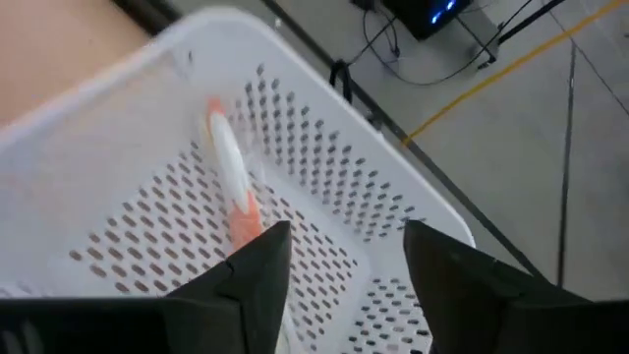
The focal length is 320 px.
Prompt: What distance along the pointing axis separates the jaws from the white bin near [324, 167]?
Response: 92 mm

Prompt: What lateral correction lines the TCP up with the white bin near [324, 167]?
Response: 5 mm to the left

